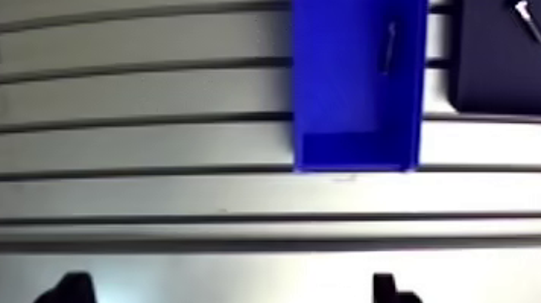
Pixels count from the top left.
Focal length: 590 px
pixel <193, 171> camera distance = 553mm
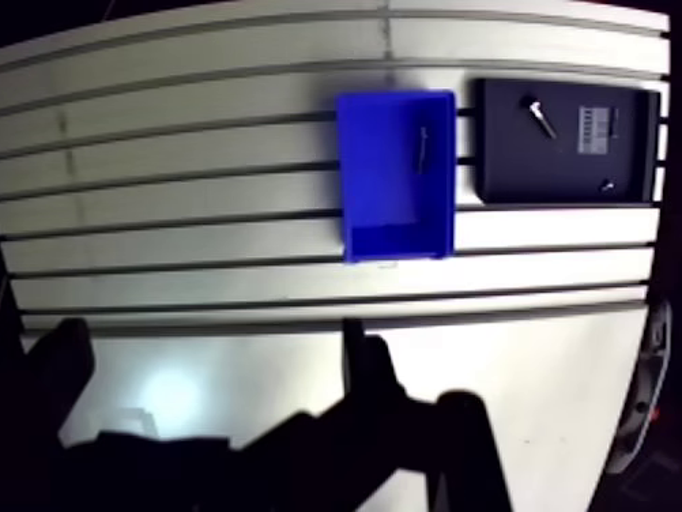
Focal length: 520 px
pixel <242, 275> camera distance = 557mm
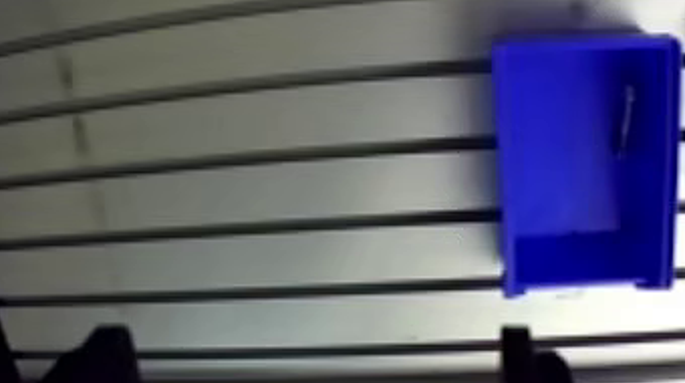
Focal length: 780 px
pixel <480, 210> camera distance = 513mm
